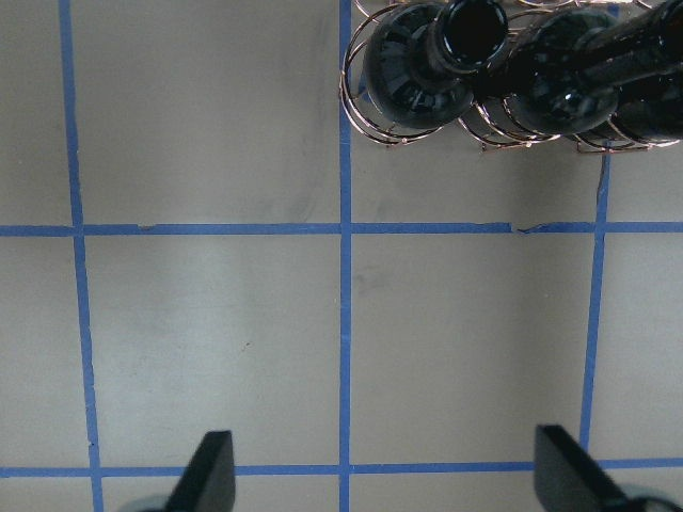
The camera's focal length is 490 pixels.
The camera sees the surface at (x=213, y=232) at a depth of 0.455 metres.
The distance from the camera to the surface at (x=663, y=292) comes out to 0.470 metres.
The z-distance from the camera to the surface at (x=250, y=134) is 0.443 metres.
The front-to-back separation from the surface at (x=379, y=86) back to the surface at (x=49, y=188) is 0.160 metres.
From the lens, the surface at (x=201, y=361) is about 0.471 metres away.
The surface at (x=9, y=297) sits 0.459 metres from the camera.
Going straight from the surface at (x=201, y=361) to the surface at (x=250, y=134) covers 0.218 metres.
